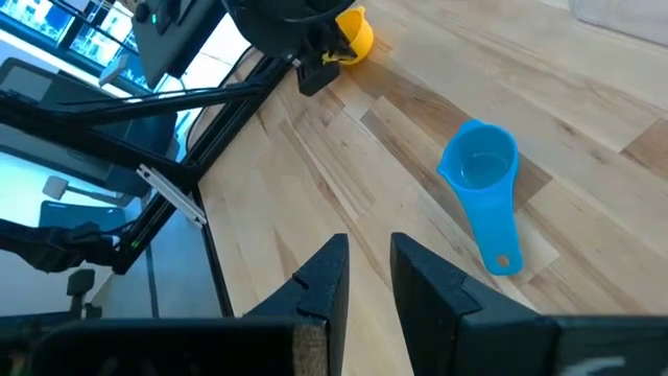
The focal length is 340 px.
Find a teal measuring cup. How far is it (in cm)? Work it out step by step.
Pixel: (478, 165)
Opposite edges: (476, 120), (481, 255)
Size in pixels = sqrt((481 - 476)^2 + (255 - 120)^2) = 135 px
True size: about 12.4 cm
Depth = focal length * true size / size in pixels = 340 * 12.4 / 135 = 31.2 cm
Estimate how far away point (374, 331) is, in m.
0.346
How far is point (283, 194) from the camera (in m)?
0.505
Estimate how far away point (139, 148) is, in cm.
58.3
